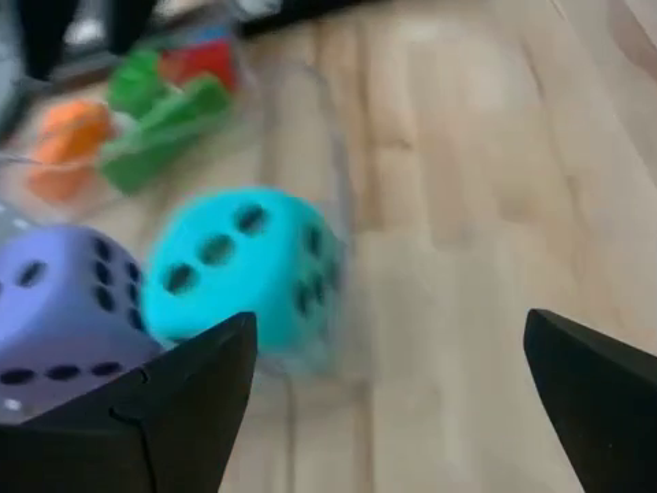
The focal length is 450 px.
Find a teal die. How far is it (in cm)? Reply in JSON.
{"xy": [247, 274], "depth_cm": 19.9}
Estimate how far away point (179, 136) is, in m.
0.39
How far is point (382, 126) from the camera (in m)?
0.35
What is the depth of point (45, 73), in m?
0.21
